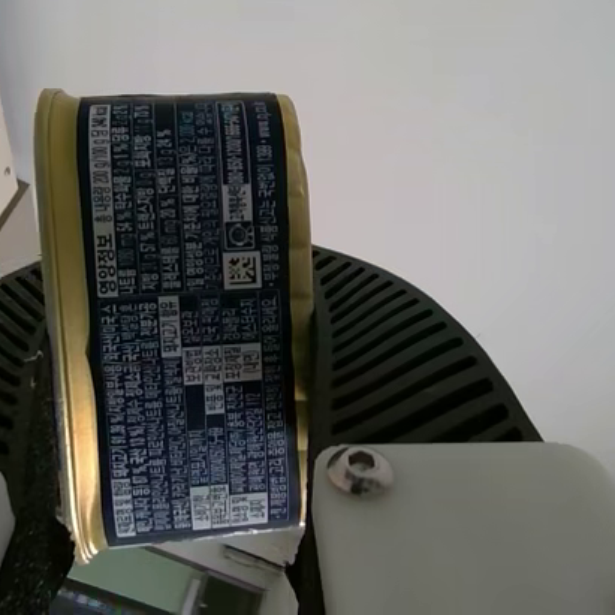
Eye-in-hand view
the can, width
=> 4.6 centimetres
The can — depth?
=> 10.3 centimetres
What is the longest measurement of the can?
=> 8.1 centimetres
